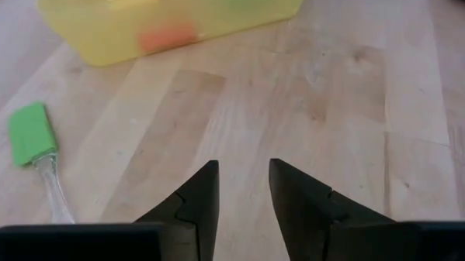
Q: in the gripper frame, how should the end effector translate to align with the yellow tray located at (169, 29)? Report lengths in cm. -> left by 5.9 centimetres, up by 6.0 centimetres
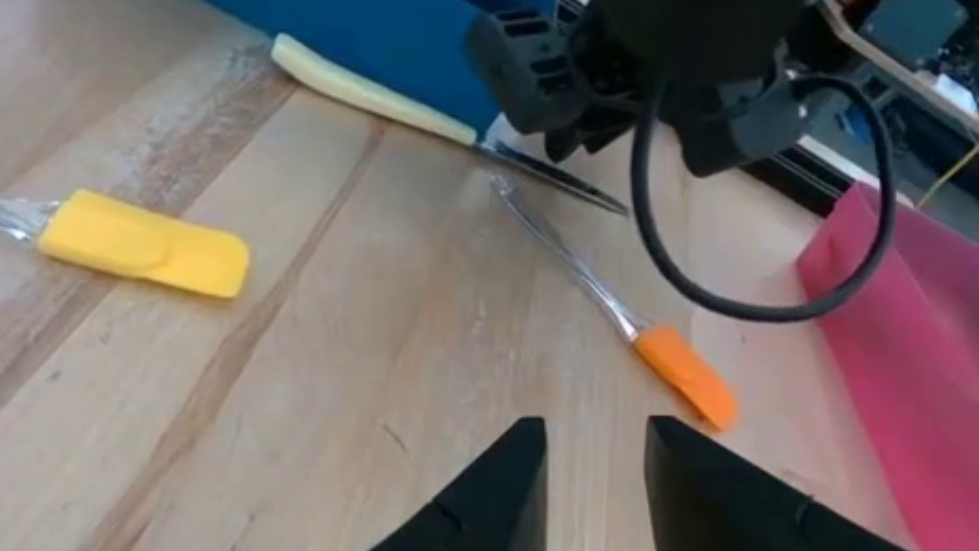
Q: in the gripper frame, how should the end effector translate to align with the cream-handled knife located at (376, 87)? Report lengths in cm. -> left by 8.8 centimetres, up by 4.7 centimetres
